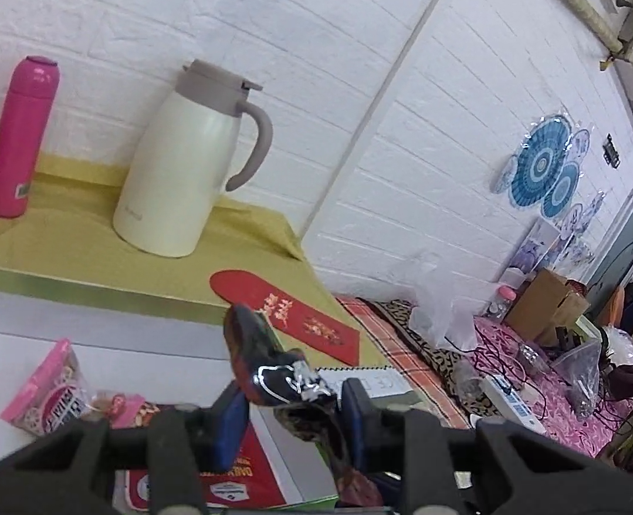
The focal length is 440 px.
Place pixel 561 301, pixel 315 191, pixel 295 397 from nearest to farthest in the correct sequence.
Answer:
pixel 295 397, pixel 315 191, pixel 561 301

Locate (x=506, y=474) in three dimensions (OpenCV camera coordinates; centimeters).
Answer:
(3.6, 4.0, 6.9)

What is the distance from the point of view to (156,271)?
0.530 meters

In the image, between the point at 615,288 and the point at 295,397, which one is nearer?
the point at 295,397

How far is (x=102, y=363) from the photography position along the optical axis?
0.342 metres

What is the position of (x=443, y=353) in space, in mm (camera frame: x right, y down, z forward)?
(287, 213, 938)

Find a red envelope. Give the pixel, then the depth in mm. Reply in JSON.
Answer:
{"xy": [290, 322], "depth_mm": 576}

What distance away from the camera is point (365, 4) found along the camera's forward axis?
63.0cm

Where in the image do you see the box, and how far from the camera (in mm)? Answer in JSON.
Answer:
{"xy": [2, 292], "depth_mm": 283}

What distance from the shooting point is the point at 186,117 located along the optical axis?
50.2 cm

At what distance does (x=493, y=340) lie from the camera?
1.223 metres

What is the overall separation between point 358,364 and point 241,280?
200 mm

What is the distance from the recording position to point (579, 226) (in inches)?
61.85

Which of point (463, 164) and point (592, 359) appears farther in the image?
point (592, 359)

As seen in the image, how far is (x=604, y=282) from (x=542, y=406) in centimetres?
171.3

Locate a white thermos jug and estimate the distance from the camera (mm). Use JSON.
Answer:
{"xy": [185, 163], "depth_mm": 521}

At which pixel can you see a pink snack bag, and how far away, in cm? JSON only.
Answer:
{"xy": [53, 391], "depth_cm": 24.6}

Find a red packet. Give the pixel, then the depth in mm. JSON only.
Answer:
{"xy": [248, 481], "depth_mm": 305}

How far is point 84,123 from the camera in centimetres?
52.2

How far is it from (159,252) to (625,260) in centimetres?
274.1

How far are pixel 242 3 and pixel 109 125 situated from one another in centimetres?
25.3

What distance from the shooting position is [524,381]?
3.480 ft
